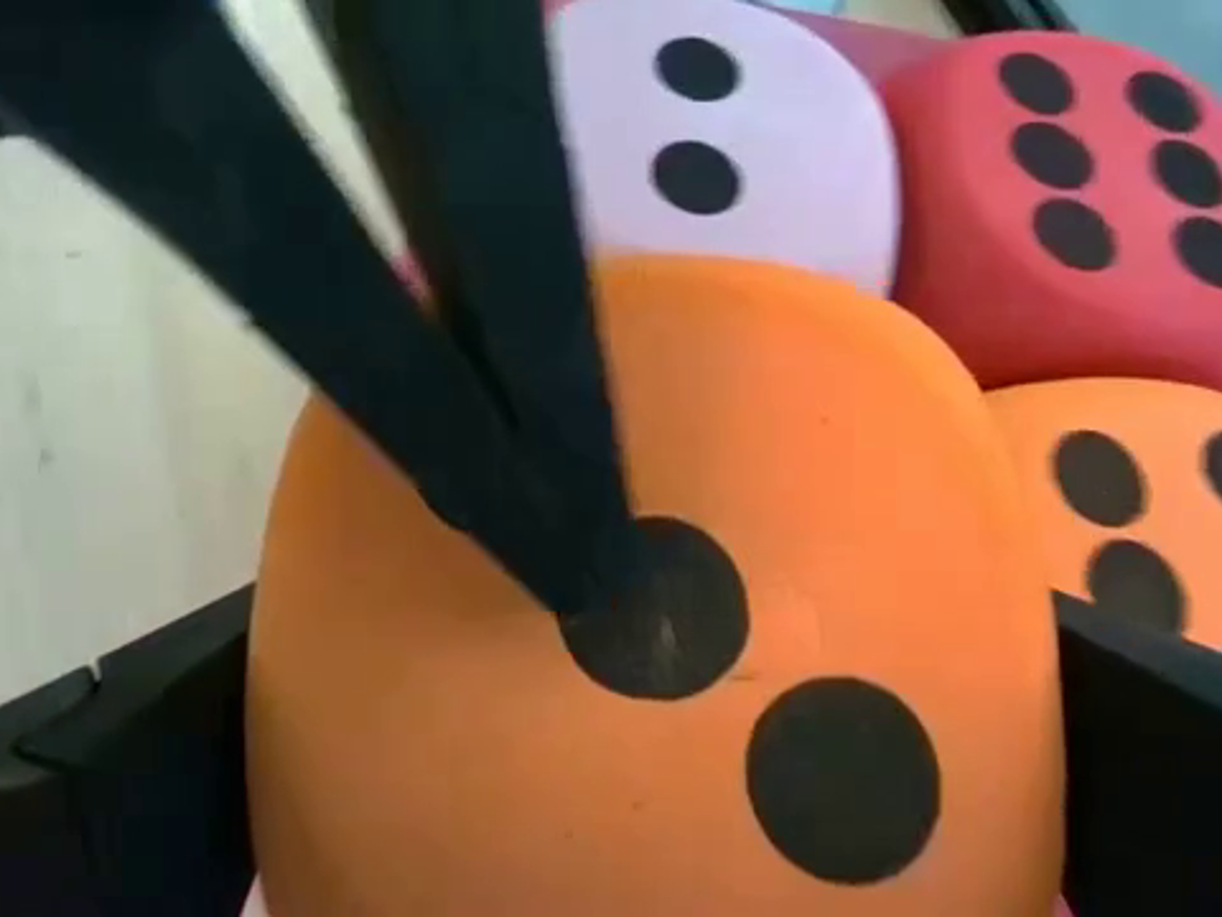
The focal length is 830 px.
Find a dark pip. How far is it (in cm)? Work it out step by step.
Pixel: (686, 635)
Edge pixels: (614, 691), (712, 539)
Apparent span = sqrt((712 - 614)^2 + (691 - 539)^2) = 181 px
Actual span ≈ 1.7 cm
Depth = focal length * actual span / apparent span = 830 * 1.7 / 181 = 7.8 cm
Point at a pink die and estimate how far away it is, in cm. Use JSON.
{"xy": [711, 141], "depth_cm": 14.6}
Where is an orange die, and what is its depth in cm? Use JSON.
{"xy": [775, 485], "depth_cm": 7.8}
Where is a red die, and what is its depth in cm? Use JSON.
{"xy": [1093, 189], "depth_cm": 16.1}
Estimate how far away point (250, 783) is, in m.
0.08
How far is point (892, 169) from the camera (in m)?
0.15
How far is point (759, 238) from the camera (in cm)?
14.0
